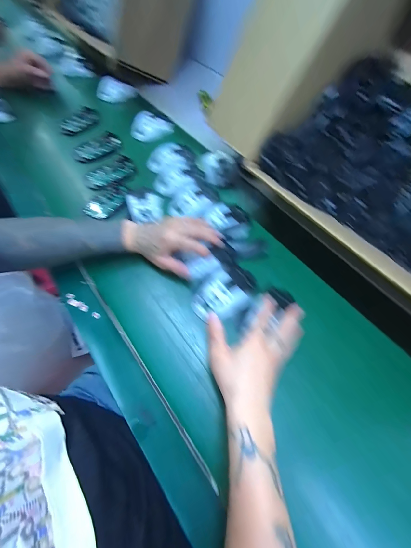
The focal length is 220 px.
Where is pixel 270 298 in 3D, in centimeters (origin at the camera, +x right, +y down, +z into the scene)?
(10.1, 3.9, 34.2)

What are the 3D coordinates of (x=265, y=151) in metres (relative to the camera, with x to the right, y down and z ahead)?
(0.102, -0.207, 0.374)

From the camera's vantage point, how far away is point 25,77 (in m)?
0.64

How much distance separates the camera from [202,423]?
31.3 cm

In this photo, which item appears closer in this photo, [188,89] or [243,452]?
[243,452]

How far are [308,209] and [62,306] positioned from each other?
0.81 meters

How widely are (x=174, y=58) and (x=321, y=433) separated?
4.353 ft

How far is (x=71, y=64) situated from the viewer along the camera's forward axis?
0.70m

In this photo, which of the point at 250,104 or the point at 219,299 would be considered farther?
the point at 250,104

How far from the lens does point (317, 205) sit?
38.6 cm

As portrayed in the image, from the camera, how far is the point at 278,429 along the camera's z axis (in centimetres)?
64.3

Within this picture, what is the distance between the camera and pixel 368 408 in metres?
0.52

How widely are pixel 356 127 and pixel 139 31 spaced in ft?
2.40

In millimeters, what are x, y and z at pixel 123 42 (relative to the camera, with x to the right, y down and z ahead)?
(-258, -731, 696)

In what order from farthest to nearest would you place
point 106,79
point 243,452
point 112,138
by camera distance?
point 106,79 → point 112,138 → point 243,452

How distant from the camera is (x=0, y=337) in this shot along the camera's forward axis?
19.18 inches

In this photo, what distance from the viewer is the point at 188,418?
32.1cm

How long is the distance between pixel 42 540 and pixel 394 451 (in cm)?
63.3

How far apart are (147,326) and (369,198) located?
0.44m

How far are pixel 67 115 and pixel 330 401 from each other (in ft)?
3.46

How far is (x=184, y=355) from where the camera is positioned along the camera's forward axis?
1.143 ft

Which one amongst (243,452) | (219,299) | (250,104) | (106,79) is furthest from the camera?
(106,79)

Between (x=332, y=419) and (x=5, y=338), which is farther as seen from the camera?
(x=332, y=419)
